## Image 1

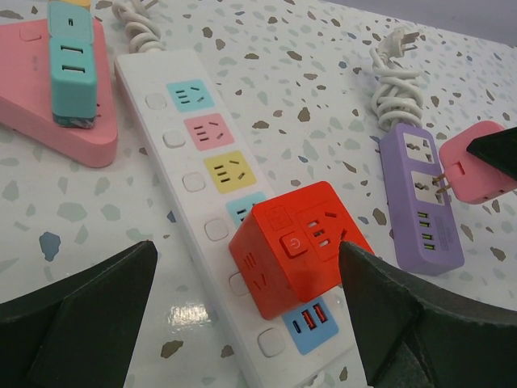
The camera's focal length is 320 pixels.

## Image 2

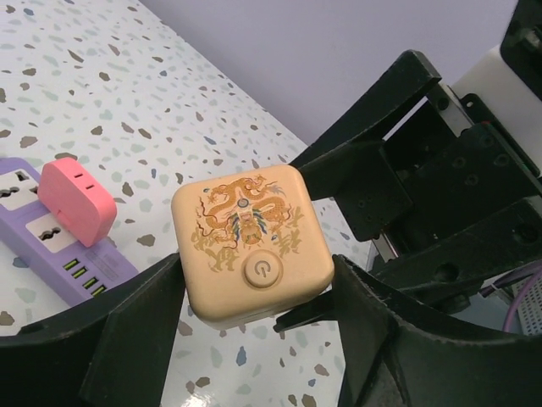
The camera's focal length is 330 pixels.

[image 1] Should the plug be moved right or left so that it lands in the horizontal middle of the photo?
left
